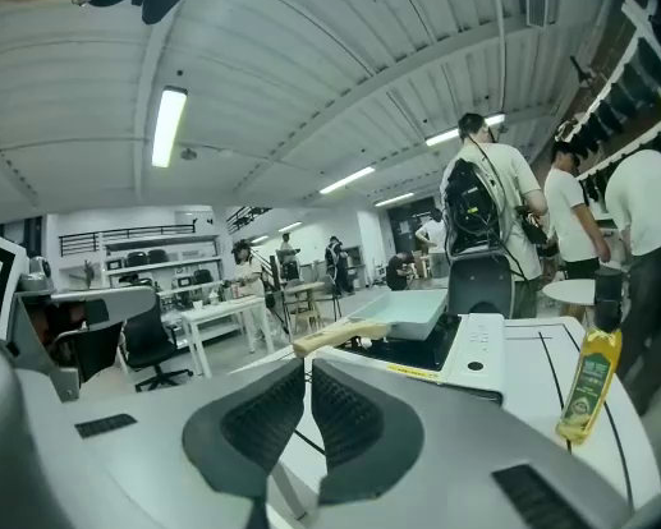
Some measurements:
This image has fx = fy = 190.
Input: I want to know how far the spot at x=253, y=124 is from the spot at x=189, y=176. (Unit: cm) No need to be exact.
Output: Around 172 centimetres, point to point.
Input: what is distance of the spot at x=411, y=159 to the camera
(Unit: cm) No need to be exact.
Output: The spot at x=411, y=159 sits about 369 centimetres away.
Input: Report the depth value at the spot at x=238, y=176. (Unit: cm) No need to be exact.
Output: Approximately 339 centimetres.
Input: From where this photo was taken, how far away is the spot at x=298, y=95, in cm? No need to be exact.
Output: About 183 centimetres from the camera.
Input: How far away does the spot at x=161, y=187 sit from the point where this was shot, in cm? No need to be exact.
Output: Close to 277 centimetres.
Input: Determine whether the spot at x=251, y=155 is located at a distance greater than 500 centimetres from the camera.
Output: no
